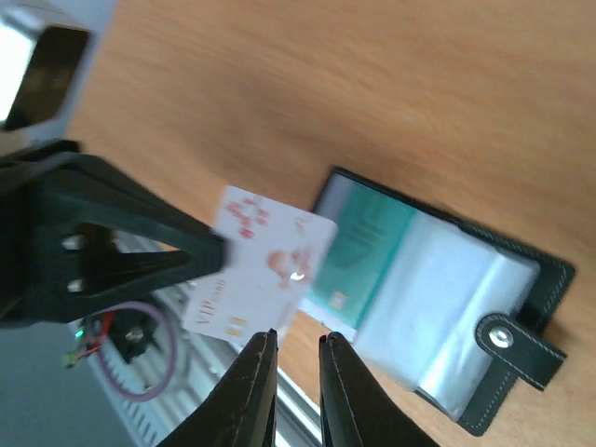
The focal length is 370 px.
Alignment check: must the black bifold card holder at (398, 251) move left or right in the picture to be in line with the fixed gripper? Left.
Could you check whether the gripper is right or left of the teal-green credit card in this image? Left.
